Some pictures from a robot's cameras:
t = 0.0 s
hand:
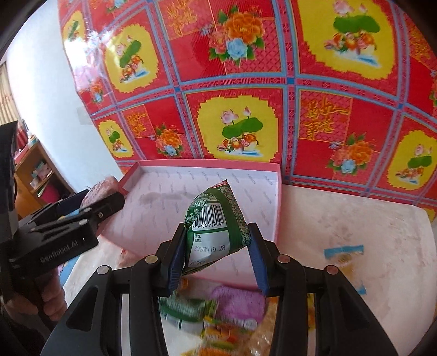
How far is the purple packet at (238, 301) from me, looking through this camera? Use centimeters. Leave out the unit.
13.3
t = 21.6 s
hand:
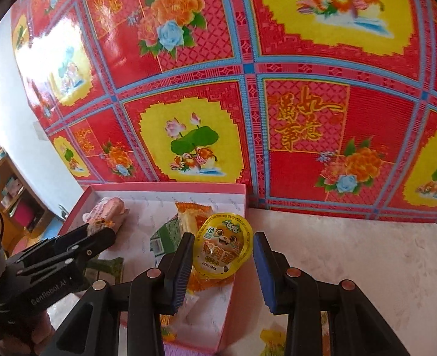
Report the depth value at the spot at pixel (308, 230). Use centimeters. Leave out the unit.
18.1
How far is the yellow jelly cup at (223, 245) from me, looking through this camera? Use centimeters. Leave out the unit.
11.3
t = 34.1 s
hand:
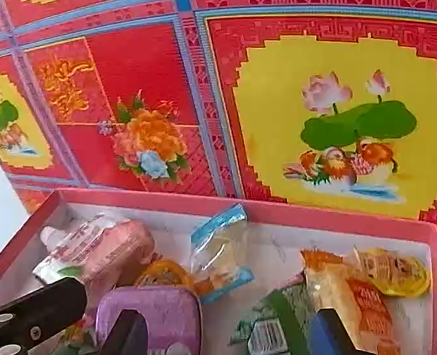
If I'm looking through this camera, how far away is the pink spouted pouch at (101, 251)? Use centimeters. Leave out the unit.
23.7
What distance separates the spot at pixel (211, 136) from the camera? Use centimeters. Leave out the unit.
23.3
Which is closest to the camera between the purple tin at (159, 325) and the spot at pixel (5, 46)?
purple tin at (159, 325)
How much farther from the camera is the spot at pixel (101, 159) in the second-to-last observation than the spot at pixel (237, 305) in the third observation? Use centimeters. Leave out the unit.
3.9
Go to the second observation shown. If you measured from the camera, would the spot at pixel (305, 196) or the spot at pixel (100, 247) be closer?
spot at pixel (100, 247)
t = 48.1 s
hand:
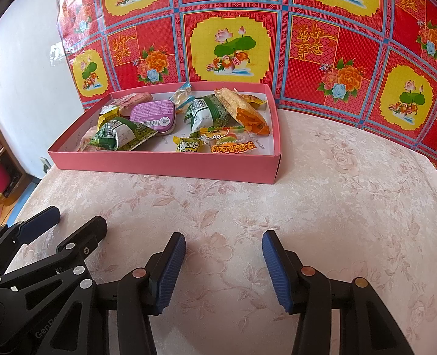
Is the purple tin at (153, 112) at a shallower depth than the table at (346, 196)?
No
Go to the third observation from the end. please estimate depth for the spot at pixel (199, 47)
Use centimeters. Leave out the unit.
11.6
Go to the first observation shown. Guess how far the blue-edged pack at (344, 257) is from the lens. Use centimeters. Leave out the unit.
13.3
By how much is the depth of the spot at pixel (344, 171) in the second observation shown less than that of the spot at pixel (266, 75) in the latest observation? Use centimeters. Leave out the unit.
8.7
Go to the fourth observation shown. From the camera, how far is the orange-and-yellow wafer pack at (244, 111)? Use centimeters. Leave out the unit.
17.4
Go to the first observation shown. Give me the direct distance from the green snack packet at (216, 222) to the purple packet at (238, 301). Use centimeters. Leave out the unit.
10.1
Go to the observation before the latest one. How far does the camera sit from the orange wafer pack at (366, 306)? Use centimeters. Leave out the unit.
16.6
